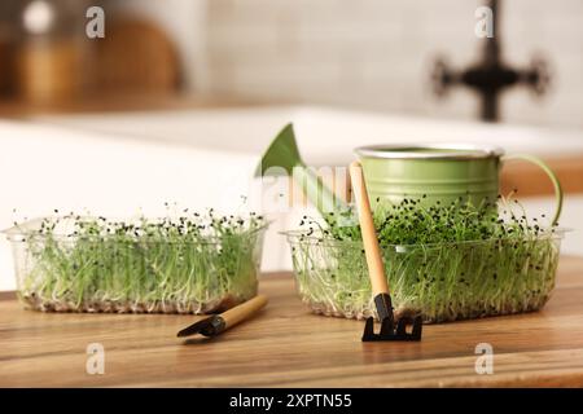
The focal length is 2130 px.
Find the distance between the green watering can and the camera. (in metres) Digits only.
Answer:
1.68
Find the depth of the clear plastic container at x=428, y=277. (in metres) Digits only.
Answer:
1.60
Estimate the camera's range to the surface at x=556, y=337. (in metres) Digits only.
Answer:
1.57
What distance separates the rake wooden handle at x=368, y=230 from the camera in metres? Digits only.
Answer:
1.58
